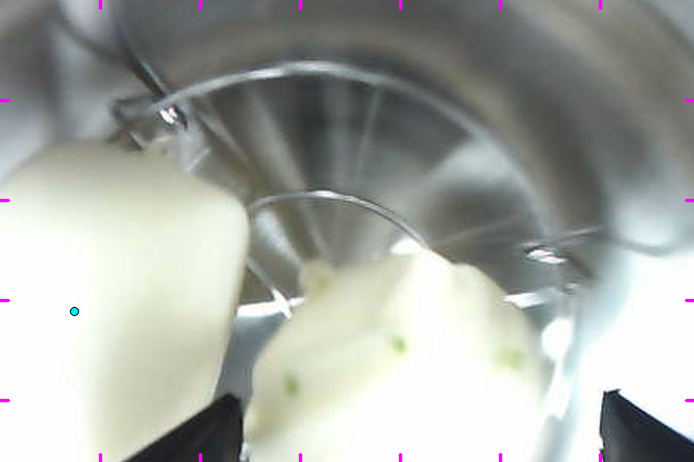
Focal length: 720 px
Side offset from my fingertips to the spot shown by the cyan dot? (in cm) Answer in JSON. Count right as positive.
{"right_cm": -5}

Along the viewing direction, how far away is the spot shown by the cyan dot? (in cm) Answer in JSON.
{"value_cm": 10}

